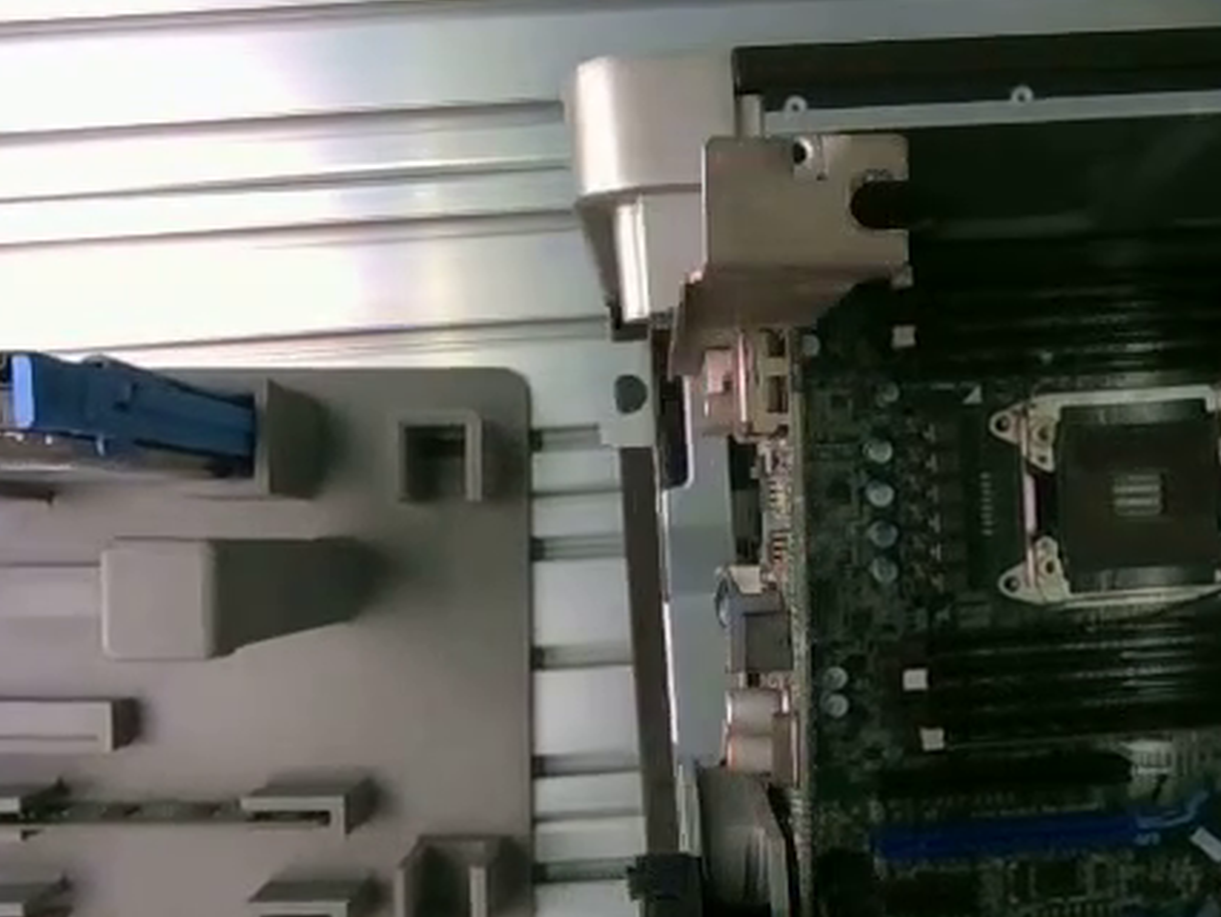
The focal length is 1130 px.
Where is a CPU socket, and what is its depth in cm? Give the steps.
Location: (1136, 471)
Edges: (1124, 392), (1130, 601)
Apparent size = sqrt((1130 - 1124)^2 + (601 - 392)^2) = 209 px
Physical size: about 7.3 cm
Depth = focal length * physical size / apparent size = 1130 * 7.3 / 209 = 39.5 cm
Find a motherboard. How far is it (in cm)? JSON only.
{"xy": [1156, 551], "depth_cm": 39.4}
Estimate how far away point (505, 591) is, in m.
0.405
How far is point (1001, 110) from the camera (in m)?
0.244
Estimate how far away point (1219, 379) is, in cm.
39.3
